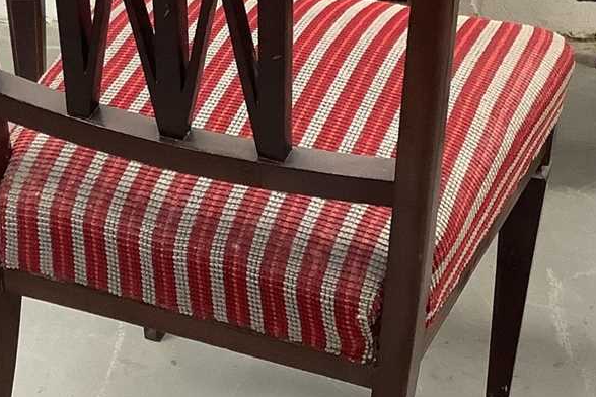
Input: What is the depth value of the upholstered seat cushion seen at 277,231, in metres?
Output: I'd estimate 1.501 m.
